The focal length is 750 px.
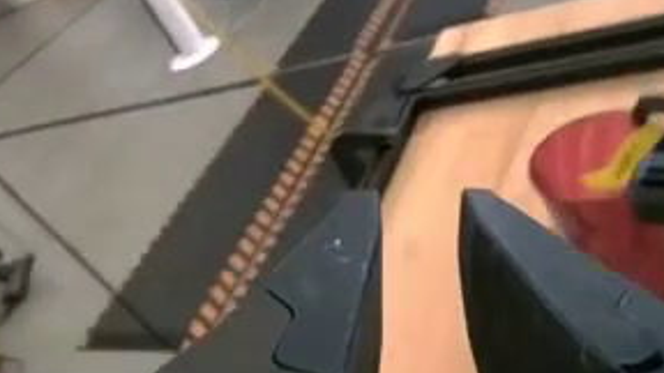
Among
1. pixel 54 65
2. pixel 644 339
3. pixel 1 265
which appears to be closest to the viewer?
pixel 644 339

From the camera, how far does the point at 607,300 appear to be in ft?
0.236

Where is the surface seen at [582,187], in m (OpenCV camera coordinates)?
(0.165, 0.000, 0.489)

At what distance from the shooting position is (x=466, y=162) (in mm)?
724

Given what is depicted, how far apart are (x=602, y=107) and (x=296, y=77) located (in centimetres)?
255.4

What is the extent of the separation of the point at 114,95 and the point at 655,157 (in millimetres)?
3981

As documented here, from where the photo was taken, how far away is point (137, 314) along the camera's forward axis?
7.804 ft

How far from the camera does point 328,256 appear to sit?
8.3cm

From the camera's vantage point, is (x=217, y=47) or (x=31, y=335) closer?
(x=31, y=335)

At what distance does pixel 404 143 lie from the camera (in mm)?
791

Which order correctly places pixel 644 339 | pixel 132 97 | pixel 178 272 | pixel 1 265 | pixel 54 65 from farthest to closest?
1. pixel 54 65
2. pixel 132 97
3. pixel 1 265
4. pixel 178 272
5. pixel 644 339

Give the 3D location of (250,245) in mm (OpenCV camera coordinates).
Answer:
(-254, 178, 2377)

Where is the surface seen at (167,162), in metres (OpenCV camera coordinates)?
(-0.686, -0.107, 3.144)

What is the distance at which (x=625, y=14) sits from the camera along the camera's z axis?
781 millimetres

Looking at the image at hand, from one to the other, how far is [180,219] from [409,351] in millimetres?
2207

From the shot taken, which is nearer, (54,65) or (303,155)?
(303,155)

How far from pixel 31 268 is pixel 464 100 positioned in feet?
8.218

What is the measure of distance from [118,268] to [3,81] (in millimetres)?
3147

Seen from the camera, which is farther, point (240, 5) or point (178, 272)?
point (240, 5)

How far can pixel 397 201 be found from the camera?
2.375 feet

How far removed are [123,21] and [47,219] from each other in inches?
91.25

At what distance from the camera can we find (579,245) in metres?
0.471

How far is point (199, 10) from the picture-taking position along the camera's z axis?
4.574 meters
